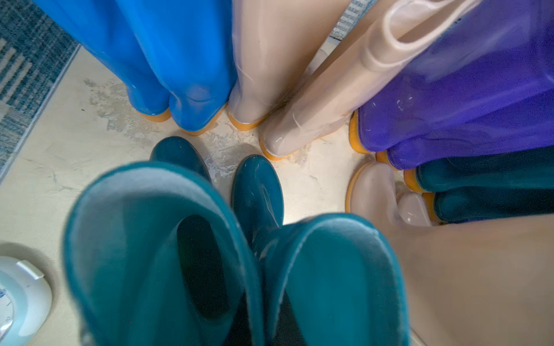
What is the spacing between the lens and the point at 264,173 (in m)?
0.307

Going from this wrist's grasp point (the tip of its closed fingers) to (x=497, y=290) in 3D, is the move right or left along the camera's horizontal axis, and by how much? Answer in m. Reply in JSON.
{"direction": "right", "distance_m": 0.198}

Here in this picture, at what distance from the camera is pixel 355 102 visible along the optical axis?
160 millimetres

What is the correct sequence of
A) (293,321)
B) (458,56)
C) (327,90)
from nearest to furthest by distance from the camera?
(293,321) < (327,90) < (458,56)

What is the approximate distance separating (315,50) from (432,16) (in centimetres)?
11.2

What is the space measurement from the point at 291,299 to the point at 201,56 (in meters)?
0.213

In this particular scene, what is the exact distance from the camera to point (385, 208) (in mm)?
319

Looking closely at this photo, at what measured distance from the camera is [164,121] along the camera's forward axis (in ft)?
1.072

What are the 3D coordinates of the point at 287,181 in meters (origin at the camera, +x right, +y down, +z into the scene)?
(0.035, 0.023, 0.353)

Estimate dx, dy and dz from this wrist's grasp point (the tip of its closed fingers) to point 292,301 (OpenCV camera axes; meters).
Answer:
(0.016, 0.033, 0.034)

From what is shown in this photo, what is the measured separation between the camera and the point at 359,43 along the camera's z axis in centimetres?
11.4

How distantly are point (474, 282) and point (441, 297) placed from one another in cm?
3.5

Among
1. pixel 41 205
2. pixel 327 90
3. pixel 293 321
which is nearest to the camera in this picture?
pixel 293 321

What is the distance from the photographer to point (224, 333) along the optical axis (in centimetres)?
13.7

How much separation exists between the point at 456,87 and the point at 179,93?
30.9cm

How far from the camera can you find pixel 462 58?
0.734 feet

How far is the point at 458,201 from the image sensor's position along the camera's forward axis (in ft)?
1.169

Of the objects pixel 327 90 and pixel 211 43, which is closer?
pixel 327 90

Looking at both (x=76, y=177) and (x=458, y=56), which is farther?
(x=76, y=177)

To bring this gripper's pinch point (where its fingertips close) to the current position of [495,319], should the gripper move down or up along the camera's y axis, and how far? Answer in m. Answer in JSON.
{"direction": "down", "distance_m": 0.069}

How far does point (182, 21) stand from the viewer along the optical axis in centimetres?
14.6

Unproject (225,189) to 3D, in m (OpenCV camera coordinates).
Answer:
(-0.071, 0.033, 0.324)

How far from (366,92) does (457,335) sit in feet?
0.769

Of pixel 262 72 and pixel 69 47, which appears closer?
pixel 262 72

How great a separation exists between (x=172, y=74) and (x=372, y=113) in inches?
13.33

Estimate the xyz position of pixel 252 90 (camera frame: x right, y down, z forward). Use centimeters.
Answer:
(-2.0, -9.1, 24.5)

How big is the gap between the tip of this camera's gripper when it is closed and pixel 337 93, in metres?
0.130
